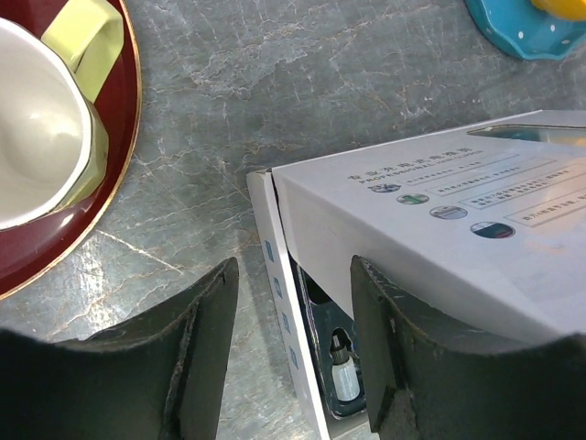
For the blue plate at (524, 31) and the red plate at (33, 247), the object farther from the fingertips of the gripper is the blue plate.
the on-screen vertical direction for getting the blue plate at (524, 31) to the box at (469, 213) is down
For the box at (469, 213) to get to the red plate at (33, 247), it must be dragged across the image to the left.
